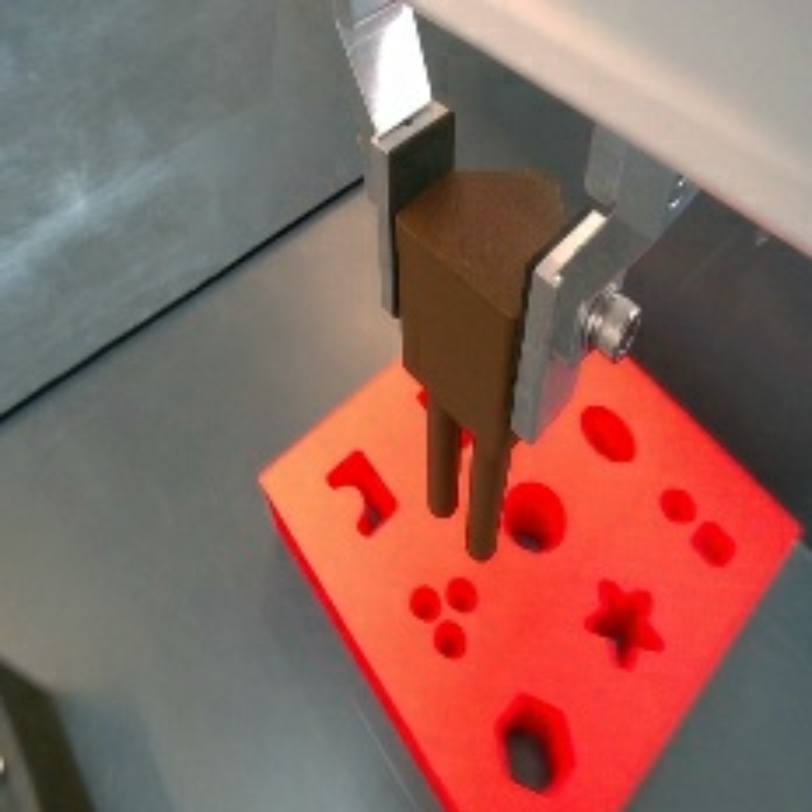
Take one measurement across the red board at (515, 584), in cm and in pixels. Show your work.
Real size: about 22.9 cm
Edge pixels: (387, 705), (691, 421)
Size in pixels = sqrt((691 - 387)^2 + (705 - 421)^2) = 416 px
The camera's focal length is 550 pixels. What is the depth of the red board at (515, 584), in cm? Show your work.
Depth = focal length * real size / size in pixels = 550 * 22.9 / 416 = 30.3 cm
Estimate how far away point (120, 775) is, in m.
0.301
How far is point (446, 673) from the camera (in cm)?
27.9
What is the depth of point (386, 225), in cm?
13.2
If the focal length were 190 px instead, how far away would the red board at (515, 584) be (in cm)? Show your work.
Depth = focal length * real size / size in pixels = 190 * 22.9 / 416 = 10.5 cm
